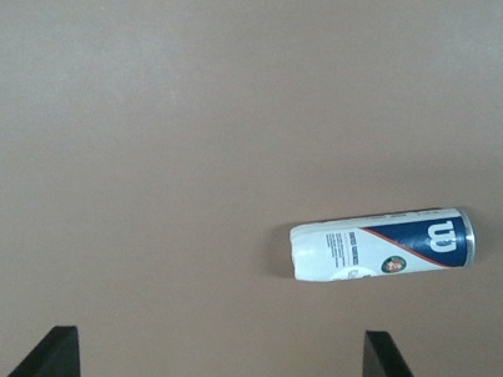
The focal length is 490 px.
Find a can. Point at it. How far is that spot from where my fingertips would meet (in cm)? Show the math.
Where the fingertips would meet: pixel (221, 358), depth ≈ 16.4 cm
Can: pixel (427, 239), depth ≈ 57.5 cm
Forward = object depth − fingertip depth = 57.5 − 16.4 = 41.1 cm
Right of the fingertips ≈ 21.9 cm
Down from the fingertips ≈ 1.4 cm
Total distance = √(forward² + right² + down²) = √(41.1² + 21.9² + 1.4²) = 46.6 cm
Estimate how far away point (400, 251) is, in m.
0.576
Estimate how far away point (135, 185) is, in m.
0.640
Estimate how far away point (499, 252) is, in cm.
64.7
